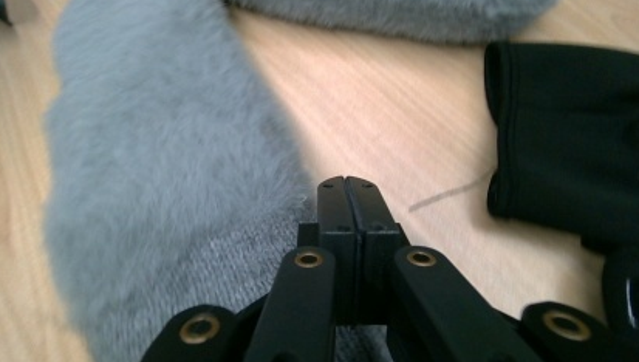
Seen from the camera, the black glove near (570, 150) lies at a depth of 132 mm.
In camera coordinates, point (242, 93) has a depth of 150 mm.
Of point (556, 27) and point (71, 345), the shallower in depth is point (71, 345).
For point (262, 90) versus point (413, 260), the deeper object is point (262, 90).
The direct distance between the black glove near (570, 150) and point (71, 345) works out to 195 mm.
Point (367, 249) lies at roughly 76 mm from the camera.
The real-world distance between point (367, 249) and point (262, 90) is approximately 104 mm.
